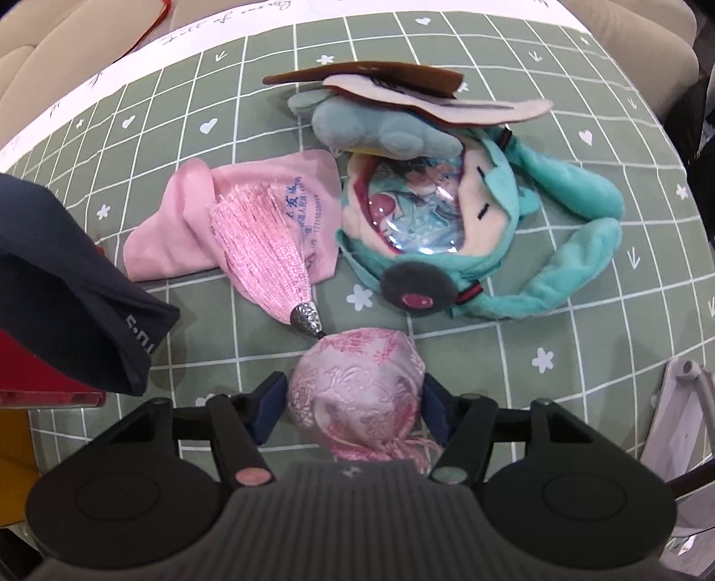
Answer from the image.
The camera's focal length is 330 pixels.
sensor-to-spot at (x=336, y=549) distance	0.039 metres
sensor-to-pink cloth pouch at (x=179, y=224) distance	0.174 metres
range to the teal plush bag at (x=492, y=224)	0.149 metres
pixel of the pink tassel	(x=264, y=250)
